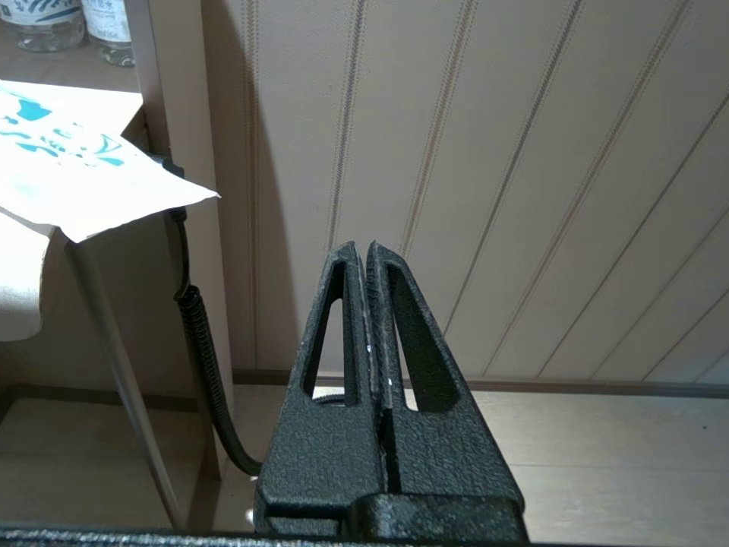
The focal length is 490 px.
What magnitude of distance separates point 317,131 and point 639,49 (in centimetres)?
36.8

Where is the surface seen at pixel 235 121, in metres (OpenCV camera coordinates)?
(-0.161, -0.190, 0.596)

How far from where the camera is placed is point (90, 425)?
97.2 centimetres

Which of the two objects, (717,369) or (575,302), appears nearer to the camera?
(575,302)

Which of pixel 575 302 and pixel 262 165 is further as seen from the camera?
pixel 575 302

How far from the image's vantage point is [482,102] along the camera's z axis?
59.7 centimetres

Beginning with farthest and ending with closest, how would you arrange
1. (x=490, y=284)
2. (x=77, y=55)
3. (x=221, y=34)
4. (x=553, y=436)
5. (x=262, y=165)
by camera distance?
(x=553, y=436) > (x=490, y=284) > (x=262, y=165) > (x=221, y=34) > (x=77, y=55)

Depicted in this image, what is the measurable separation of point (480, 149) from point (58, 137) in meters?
0.489

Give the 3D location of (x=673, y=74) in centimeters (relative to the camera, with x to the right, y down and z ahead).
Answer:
(35.1, -22.7, 58.9)

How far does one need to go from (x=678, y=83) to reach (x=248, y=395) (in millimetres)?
881

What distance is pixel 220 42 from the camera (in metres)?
0.525

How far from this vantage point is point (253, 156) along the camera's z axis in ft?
2.085

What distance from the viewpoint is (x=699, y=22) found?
21.41 inches

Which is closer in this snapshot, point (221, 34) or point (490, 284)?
point (221, 34)

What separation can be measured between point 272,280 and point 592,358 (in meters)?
0.677

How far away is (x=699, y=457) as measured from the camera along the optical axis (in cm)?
102.8

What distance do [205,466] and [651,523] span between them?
2.734ft

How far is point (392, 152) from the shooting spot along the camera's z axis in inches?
25.35

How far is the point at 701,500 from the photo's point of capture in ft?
3.178

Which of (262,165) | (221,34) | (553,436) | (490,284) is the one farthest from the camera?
(553,436)

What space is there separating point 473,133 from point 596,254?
32.5cm

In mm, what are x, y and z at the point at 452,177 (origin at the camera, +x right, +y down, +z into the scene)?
(119, -132, 680)

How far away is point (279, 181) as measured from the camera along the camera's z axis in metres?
0.668
